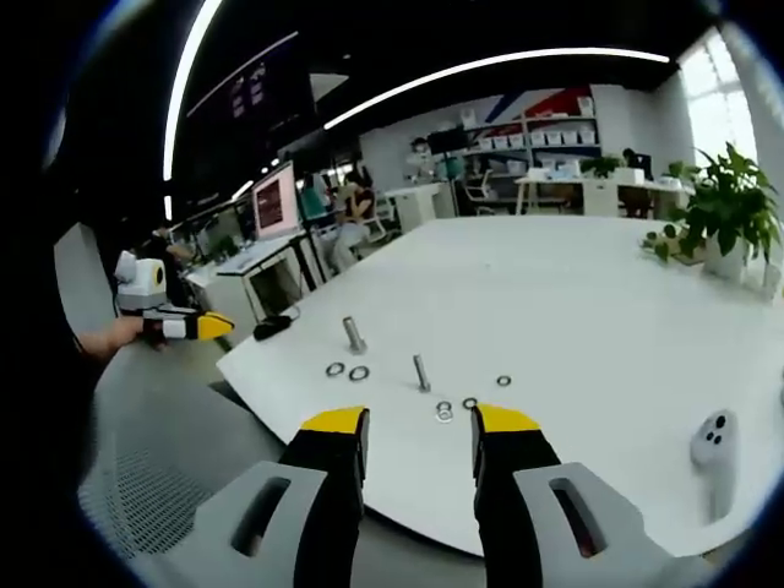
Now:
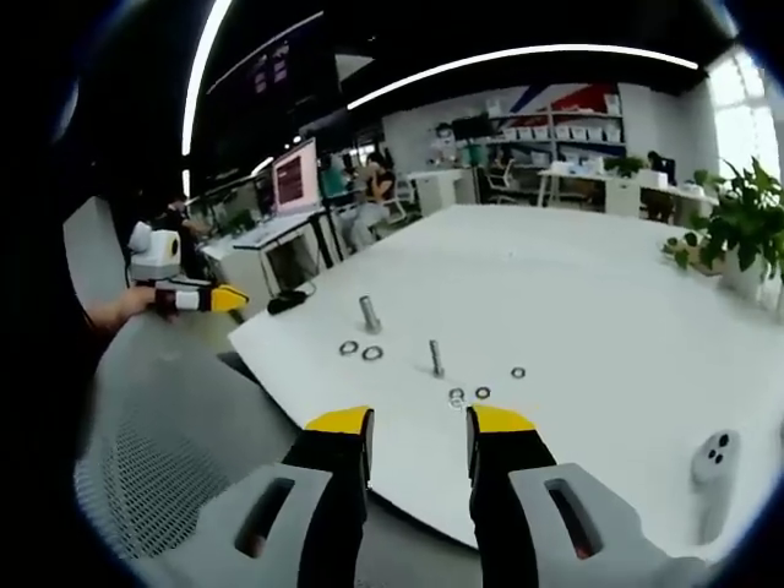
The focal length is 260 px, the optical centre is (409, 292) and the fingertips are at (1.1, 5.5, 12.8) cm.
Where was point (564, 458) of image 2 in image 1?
[567, 458]
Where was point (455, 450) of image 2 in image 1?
[446, 461]
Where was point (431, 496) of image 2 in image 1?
[428, 506]
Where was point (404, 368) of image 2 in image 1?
[391, 385]
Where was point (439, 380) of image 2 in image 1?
[425, 394]
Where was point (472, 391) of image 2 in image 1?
[460, 403]
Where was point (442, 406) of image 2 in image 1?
[430, 419]
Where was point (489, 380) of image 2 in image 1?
[475, 390]
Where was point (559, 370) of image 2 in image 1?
[545, 373]
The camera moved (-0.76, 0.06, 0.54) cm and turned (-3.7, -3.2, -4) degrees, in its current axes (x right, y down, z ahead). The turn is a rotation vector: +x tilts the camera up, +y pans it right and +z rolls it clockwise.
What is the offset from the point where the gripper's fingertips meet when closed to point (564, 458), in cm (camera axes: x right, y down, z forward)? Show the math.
Match in image 1: (567, 458)
Lens distortion: too large to triangulate
Depth by eye ≈ 18.8 cm
Right of the camera ≈ 15.7 cm
Down from the camera ≈ 17.0 cm
Offset = (right, down, depth) - fingertips = (15.7, 17.0, 18.8) - (1.1, 5.5, 12.8) = (14.6, 11.5, 6.0) cm
Between the fingers? no
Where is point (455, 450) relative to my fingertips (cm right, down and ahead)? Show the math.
Match in image 1: (446, 461)
Lens distortion: too large to triangulate
Depth by eye ≈ 23.5 cm
Right of the camera ≈ 4.8 cm
Down from the camera ≈ 16.8 cm
Offset = (right, down, depth) - fingertips = (4.8, 16.8, 23.5) - (1.1, 5.5, 12.8) = (3.7, 11.3, 10.7) cm
Between the fingers? no
